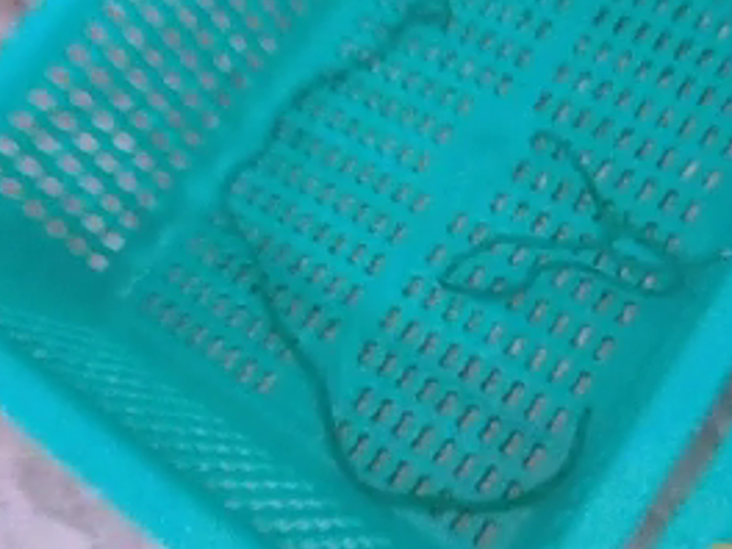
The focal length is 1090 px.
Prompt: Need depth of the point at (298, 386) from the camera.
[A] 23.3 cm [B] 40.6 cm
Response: B

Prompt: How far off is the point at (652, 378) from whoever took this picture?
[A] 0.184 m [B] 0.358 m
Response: B

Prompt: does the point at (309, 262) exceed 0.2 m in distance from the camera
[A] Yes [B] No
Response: A

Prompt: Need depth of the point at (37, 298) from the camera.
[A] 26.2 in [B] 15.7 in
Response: B

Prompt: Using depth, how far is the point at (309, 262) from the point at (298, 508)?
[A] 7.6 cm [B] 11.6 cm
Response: B

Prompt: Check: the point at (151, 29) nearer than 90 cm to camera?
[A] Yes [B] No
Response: A

